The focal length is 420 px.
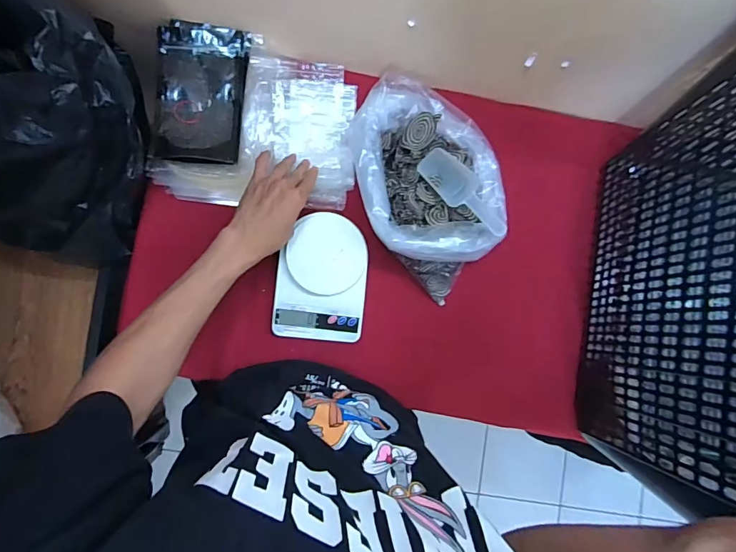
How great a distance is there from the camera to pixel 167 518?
24.9cm

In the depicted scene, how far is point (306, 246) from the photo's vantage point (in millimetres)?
596

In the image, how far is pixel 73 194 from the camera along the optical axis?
1.840 feet

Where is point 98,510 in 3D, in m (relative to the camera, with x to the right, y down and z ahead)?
(-0.181, 0.157, 0.261)

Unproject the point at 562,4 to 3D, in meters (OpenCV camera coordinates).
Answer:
(0.250, -0.358, 0.600)

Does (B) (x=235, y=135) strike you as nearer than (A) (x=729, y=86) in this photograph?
No

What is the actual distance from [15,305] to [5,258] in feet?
0.296

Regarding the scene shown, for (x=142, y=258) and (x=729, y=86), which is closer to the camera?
(x=729, y=86)

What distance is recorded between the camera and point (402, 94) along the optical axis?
25.03 inches

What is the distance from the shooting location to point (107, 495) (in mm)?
287

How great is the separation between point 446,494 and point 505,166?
24.23 inches

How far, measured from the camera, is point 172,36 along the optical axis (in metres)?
0.585

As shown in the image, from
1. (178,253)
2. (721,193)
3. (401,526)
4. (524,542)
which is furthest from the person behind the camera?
(178,253)

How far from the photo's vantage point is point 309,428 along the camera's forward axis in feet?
1.344

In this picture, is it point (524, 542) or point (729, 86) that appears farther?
point (729, 86)

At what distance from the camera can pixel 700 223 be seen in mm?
489

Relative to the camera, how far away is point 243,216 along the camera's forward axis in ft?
1.705

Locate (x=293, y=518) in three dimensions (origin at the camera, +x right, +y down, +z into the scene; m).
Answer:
(-0.048, 0.152, 0.258)

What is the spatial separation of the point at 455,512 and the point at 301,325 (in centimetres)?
33.2

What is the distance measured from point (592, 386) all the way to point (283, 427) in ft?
1.531

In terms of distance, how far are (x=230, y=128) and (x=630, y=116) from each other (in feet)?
2.027

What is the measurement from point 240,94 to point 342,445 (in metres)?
0.503

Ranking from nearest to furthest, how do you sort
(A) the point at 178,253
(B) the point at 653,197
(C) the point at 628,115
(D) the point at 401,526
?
(D) the point at 401,526 < (B) the point at 653,197 < (A) the point at 178,253 < (C) the point at 628,115
